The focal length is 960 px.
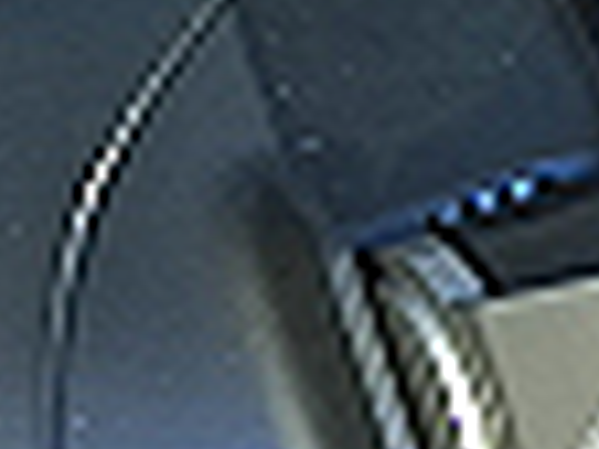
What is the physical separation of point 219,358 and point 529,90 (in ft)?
0.694

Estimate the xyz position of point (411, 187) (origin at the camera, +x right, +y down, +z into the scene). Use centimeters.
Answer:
(5.4, -1.8, 45.9)

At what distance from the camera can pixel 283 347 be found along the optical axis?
0.399m

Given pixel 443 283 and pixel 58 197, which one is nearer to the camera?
pixel 443 283

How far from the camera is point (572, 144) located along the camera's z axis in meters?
0.481

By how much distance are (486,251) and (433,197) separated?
114mm

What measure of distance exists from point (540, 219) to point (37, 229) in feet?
0.637

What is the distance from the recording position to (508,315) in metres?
0.298

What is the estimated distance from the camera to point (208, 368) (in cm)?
39.8

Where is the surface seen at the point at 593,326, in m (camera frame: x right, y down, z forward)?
(0.082, 0.028, 0.258)

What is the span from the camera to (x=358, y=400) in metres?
0.377

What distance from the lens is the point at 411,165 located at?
46.3 centimetres

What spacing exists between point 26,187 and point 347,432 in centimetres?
15.7

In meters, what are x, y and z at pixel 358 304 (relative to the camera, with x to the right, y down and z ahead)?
(0.023, 0.031, 0.373)

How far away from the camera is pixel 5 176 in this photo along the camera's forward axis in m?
0.406

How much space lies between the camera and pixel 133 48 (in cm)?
42.9

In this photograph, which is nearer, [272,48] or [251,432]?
[251,432]

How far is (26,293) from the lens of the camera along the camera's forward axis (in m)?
0.397

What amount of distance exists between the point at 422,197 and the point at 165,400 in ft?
0.495

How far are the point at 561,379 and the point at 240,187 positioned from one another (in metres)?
0.183
